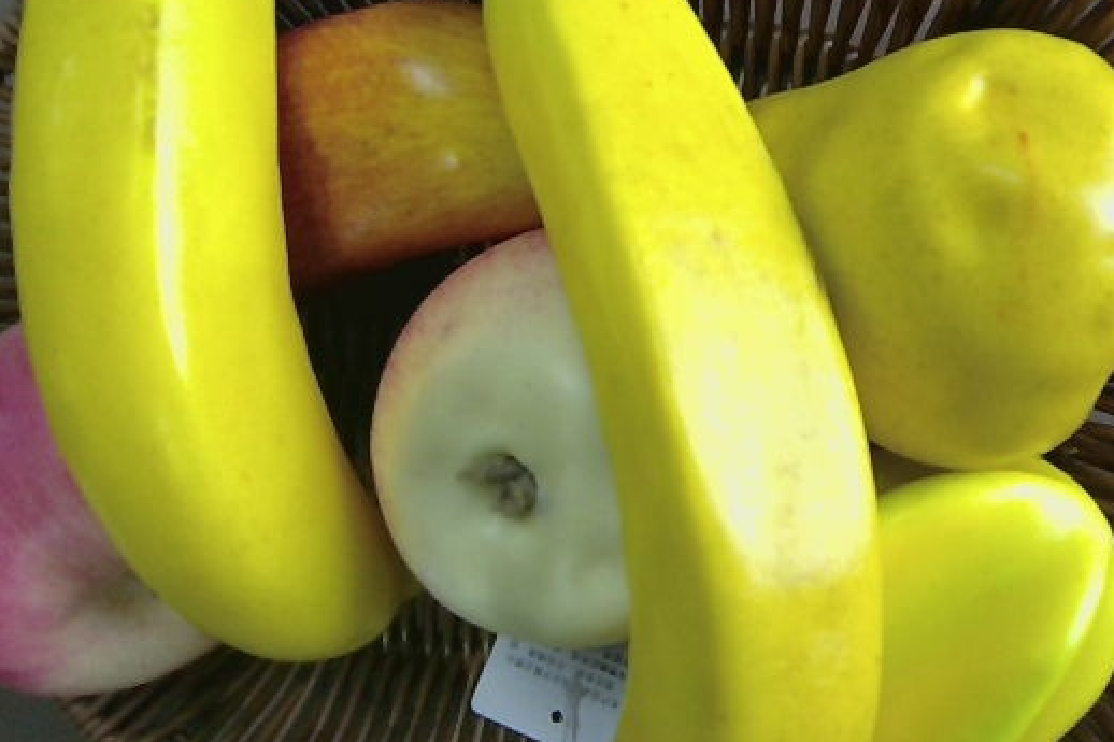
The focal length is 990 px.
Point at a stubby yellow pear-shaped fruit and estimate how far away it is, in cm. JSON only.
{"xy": [988, 192], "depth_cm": 14.8}
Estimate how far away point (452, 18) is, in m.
0.201
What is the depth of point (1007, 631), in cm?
16.6
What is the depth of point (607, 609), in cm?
17.4
